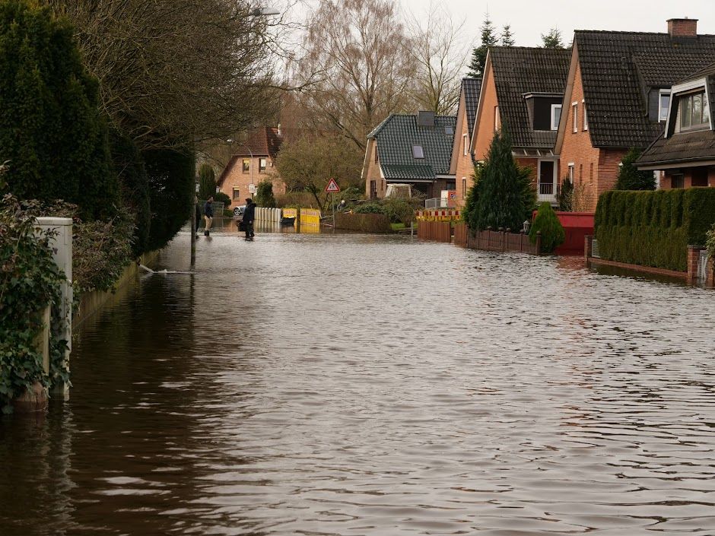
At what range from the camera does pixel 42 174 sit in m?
16.5

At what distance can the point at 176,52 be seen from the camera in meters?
19.6

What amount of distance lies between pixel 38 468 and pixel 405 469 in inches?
87.5

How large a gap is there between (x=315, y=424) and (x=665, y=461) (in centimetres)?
258

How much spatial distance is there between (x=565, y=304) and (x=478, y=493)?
13.3 meters

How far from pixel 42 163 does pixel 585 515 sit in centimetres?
1195

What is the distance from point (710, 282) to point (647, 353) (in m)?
13.0

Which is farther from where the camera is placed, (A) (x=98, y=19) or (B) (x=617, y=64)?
(B) (x=617, y=64)

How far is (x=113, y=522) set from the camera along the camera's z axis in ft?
19.6

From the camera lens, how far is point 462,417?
29.8 ft

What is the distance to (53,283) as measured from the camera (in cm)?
889

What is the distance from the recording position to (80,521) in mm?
5969

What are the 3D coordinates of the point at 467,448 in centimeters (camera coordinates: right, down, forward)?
(74, 121, 792)

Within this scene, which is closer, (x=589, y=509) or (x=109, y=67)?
(x=589, y=509)

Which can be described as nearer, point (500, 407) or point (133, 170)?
point (500, 407)

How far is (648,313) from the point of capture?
18094mm

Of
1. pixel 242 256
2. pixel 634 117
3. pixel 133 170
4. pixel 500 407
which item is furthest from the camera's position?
pixel 634 117

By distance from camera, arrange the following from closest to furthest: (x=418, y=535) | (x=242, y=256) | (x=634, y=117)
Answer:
(x=418, y=535), (x=242, y=256), (x=634, y=117)

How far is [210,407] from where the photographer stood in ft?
31.3

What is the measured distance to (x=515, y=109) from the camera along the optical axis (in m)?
61.5

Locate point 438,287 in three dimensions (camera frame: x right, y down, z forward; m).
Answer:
(1.62, 0.38, 23.58)

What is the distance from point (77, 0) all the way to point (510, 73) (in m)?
45.4

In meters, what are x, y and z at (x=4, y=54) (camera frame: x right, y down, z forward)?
(-4.86, -2.94, 16.27)
